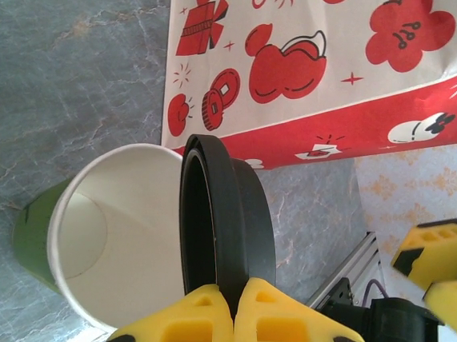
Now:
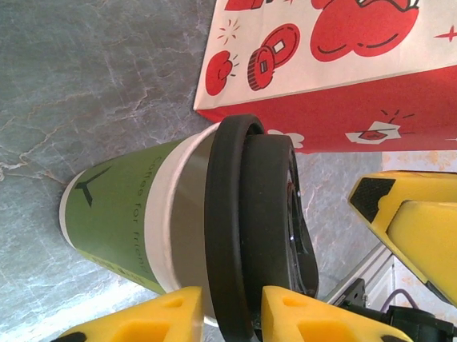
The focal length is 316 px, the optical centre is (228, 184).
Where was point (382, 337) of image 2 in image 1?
on the gripper
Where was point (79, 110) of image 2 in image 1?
[37, 144]
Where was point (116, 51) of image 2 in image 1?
[69, 88]
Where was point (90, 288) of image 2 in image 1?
[60, 307]
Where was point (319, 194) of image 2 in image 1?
[290, 200]
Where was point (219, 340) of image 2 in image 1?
out of view
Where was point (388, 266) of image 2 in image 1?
[374, 263]
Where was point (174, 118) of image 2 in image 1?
[132, 142]
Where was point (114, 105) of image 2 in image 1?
[71, 136]
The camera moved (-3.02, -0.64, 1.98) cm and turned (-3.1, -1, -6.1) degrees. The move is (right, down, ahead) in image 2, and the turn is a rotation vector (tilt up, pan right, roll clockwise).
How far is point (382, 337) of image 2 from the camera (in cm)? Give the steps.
In image 1: it moves with the camera, so can't triangulate
Depth by eye ≈ 6.2 cm
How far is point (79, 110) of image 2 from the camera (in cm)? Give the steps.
In image 1: (37, 144)
Lens distortion: small
With the camera's turn undone = (37, 144) rotated by (3.1, 1, 6.1) degrees = (49, 107)
Disparity in x = 49 - 79 = -30 px
Pixels from centre = 49 - 228 = -179 px
Depth = (focal length · move right - pixels from centre · move ahead) / disparity = (316 · (-3.02) - (-179) · 1.98) / (-30) = (-954.32 - (-354.42)) / (-30) = -599.9 / (-30) = 20.0 cm
